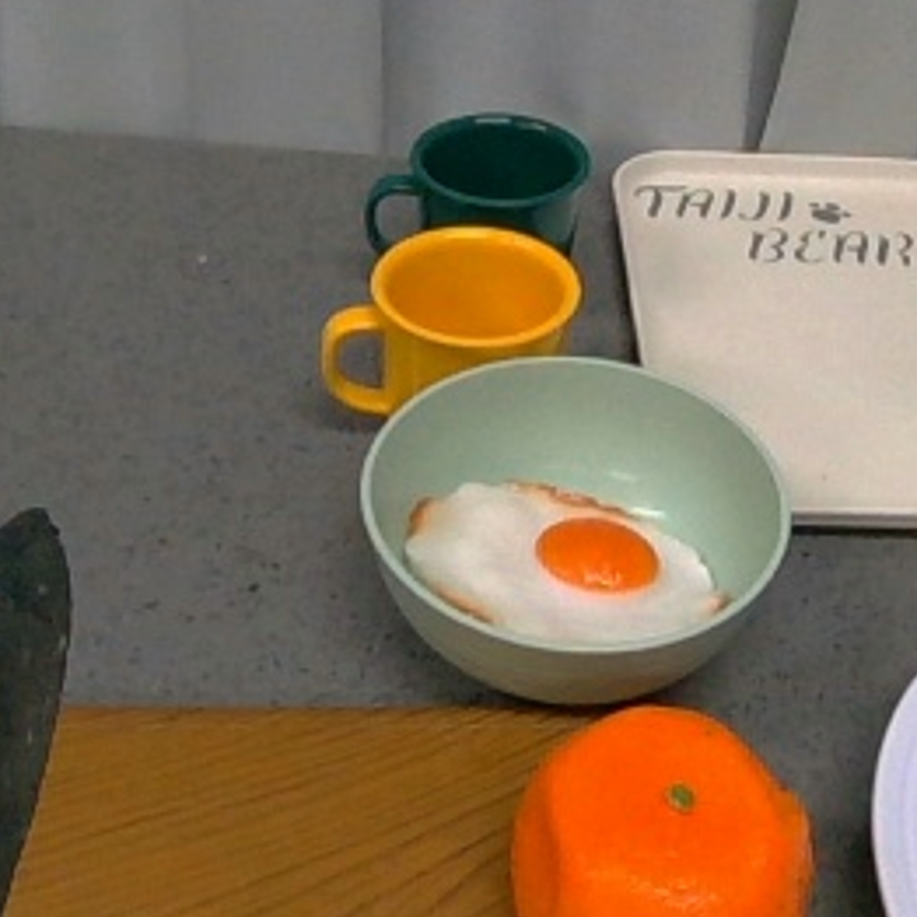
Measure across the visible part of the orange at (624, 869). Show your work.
Physical size ≈ 7.0 cm
Edge pixels: (512, 869), (810, 869)
Size in pixels = 810 − 512 = 298 px
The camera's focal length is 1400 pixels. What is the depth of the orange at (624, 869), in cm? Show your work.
Depth = focal length × physical size ÷ size in pixels = 1400 × 7.0 ÷ 298 = 32.9 cm
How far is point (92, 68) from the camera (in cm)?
71.9
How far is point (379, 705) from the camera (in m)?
0.43
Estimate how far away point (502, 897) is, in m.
0.37
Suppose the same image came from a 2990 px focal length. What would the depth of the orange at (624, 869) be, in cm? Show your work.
Depth = focal length × physical size ÷ size in pixels = 2990 × 7.0 ÷ 298 = 70.2 cm
